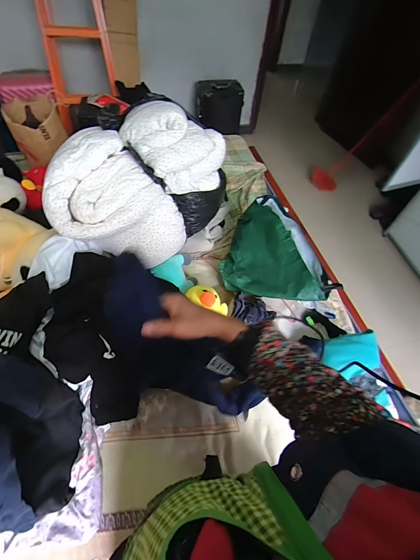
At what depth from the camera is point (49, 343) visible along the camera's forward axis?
731mm

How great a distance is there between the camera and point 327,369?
0.39 m

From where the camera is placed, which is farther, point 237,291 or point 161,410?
point 237,291

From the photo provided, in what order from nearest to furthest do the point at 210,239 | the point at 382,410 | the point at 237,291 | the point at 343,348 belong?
1. the point at 382,410
2. the point at 343,348
3. the point at 237,291
4. the point at 210,239

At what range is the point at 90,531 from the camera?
2.048 feet

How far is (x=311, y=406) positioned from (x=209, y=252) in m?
0.84

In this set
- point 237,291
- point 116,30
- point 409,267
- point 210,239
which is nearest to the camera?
point 237,291

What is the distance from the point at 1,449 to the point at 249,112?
8.471 feet

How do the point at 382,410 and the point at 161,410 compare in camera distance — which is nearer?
the point at 382,410

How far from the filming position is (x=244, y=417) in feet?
2.61

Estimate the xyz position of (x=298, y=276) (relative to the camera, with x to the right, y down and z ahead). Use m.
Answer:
(0.297, -0.012, 0.935)

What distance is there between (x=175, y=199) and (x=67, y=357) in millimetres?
548

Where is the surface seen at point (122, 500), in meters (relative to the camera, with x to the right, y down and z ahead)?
(-0.216, 0.545, 0.676)

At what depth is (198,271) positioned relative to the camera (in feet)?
3.65

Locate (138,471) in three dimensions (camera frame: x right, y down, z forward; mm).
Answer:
(-188, 504, 720)

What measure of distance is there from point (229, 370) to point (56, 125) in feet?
4.15

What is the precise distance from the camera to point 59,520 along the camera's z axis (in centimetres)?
62.9

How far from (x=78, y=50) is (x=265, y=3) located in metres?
1.28

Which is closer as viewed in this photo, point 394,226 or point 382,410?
point 382,410

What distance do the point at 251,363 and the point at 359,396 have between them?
0.479 feet

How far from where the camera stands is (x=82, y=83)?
1891 millimetres

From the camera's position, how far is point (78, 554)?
615 mm

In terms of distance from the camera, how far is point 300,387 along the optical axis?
371 mm
